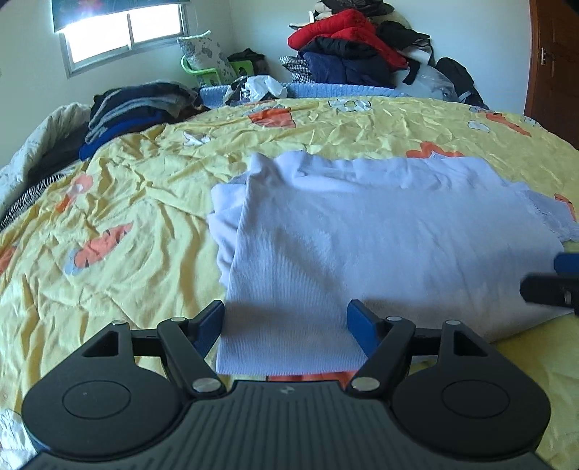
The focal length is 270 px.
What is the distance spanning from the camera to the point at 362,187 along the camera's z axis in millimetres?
266

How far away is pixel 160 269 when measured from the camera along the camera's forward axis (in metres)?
0.207

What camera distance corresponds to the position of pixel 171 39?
1.630 m

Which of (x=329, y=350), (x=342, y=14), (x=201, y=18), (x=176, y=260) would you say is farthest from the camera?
(x=201, y=18)

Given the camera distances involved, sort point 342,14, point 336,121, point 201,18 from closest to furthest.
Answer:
point 336,121, point 342,14, point 201,18

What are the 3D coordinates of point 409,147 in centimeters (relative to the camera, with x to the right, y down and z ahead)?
(17.2, -12.9, 33.4)

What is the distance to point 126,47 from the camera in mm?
1381

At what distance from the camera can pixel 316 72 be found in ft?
4.011

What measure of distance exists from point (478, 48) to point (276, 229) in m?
2.107

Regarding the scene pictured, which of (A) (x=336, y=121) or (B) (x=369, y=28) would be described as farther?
(B) (x=369, y=28)

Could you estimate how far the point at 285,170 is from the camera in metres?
0.296

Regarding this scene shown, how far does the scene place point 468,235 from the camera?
0.653 ft

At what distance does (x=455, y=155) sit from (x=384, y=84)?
4.122 feet

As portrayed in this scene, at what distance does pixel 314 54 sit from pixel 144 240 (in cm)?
147.1

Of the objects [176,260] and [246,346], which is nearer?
[246,346]

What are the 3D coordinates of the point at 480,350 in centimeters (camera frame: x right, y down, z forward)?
(6.5, 3.7, 6.8)

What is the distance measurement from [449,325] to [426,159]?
28.6cm

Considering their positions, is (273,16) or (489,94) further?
(273,16)

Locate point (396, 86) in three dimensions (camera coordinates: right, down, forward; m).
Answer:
(0.644, -0.903, 1.314)

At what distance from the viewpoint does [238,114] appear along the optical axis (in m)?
0.544

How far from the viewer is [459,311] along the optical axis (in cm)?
14.8

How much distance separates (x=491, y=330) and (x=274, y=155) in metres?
0.315

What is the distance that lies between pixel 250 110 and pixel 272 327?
0.539 m
